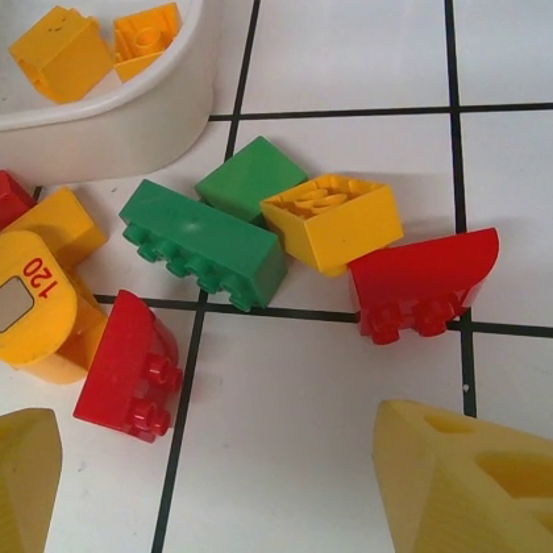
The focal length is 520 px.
**Considering only the image's vertical axis, to reach the red brick near (127, 362), which way does the long green brick near (203, 241) need to move?**
down

**Is the gripper located left or right of the red brick near (127, 362) in the camera view?**
right

